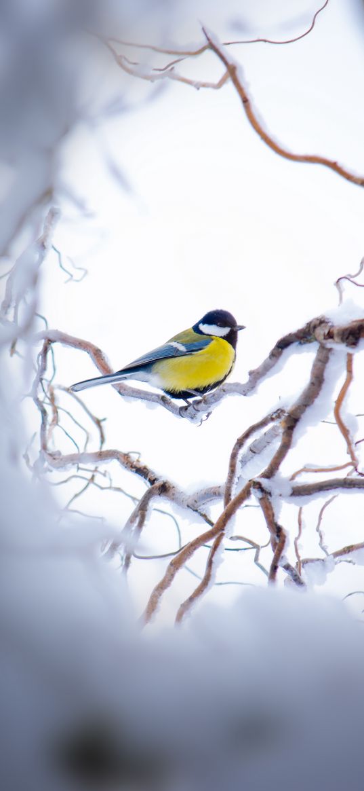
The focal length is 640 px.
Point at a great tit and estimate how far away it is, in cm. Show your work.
Location: (185, 359)
Opposite edges: (71, 389), (243, 327)
Size in the image = √((243 − 71)² + (389 − 327)²) = 183 px
True size ≈ 13.0 cm
Distance from the camera = focal length × true size / size in the image = 640 × 13.0 / 183 = 45.5 cm
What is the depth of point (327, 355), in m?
0.219
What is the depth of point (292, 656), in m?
0.165
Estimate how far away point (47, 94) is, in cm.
21.4
